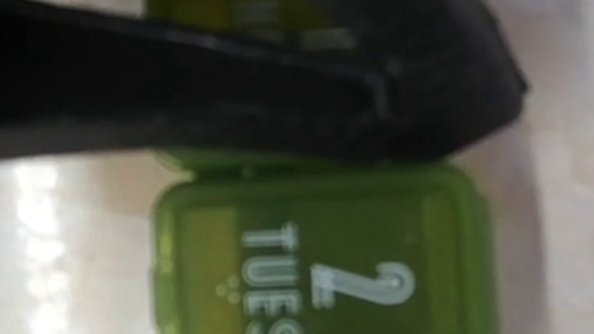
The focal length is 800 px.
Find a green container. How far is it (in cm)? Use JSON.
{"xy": [339, 286], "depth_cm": 9.4}
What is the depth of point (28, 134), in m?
0.072
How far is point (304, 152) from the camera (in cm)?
8.5
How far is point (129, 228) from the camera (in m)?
0.122
